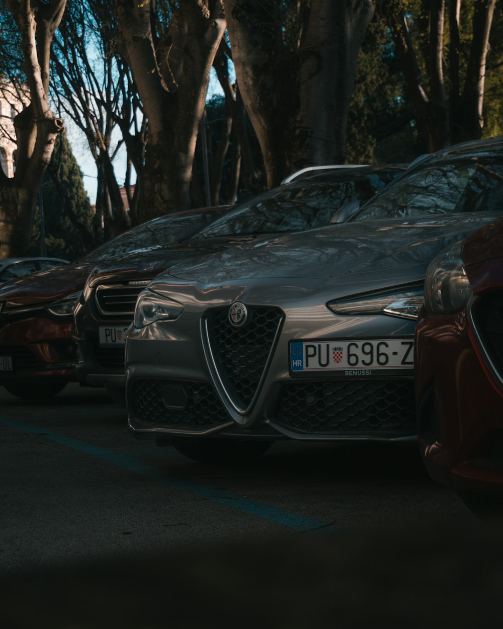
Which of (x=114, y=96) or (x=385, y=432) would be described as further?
(x=114, y=96)

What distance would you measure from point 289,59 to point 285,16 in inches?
33.8

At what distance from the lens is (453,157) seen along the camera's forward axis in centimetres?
550

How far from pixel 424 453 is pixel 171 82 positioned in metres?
13.7

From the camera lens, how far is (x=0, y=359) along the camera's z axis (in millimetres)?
7984

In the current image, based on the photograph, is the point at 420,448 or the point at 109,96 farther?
the point at 109,96

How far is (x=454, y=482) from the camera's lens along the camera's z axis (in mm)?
2773

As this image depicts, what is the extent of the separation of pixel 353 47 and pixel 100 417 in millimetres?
6176

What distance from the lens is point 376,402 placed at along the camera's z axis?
12.3ft

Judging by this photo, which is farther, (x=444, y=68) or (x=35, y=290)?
(x=444, y=68)

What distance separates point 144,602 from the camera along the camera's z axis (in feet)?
2.19

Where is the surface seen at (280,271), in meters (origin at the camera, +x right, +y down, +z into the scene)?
(0.12, -0.17, 4.06)

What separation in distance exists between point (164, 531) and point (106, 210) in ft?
99.3

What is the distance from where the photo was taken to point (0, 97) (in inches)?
1470

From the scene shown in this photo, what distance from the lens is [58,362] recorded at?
309 inches

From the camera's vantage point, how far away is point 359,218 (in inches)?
210

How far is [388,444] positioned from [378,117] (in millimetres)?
38172

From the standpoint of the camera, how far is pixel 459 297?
9.39ft

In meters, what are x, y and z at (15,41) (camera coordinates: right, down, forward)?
(-6.47, -7.50, 27.23)

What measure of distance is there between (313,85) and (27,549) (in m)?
8.74

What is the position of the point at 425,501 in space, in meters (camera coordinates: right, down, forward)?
(0.66, 0.71, 3.78)

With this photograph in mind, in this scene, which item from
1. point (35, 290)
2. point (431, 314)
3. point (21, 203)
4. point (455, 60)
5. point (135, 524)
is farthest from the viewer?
point (21, 203)

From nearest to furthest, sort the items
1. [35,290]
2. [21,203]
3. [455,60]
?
[35,290] < [455,60] < [21,203]
